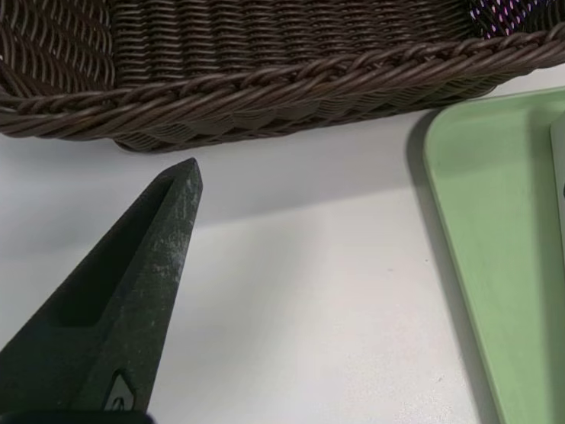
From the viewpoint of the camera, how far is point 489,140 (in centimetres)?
28.6

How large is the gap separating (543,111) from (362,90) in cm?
16.0

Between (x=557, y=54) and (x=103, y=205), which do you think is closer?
(x=557, y=54)

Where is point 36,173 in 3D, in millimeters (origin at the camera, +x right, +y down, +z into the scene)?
(-142, -23, 304)

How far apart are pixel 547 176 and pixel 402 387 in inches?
5.86

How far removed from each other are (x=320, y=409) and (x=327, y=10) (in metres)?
0.24

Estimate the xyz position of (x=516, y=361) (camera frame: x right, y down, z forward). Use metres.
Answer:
(0.120, 0.077, 0.242)

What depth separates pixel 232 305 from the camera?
267 mm

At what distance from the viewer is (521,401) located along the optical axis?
23.5 cm

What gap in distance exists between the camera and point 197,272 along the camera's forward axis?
275mm

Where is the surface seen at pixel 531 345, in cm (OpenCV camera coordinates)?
(12.9, 7.0, 24.4)

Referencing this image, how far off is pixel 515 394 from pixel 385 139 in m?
0.16

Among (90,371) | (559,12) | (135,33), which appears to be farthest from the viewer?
(135,33)

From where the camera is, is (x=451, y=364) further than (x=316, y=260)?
No

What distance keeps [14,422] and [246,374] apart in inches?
7.85

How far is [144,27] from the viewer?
0.32 metres

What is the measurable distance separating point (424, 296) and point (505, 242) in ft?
0.18

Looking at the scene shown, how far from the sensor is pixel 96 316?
8.0cm

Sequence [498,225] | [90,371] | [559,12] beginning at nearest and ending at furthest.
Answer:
[90,371] < [559,12] < [498,225]

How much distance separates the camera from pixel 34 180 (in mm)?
302

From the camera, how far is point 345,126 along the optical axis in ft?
0.99

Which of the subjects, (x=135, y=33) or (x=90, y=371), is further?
(x=135, y=33)

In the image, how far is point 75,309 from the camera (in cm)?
8.2
